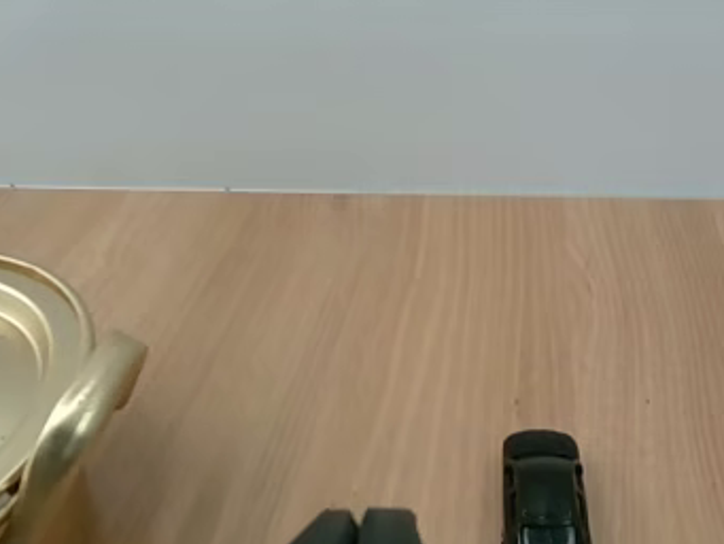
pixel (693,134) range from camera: 44 cm
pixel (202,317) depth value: 40 cm
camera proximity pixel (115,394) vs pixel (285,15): pixel (115,394)
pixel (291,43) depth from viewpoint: 46 cm
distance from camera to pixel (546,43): 43 cm
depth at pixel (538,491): 26 cm
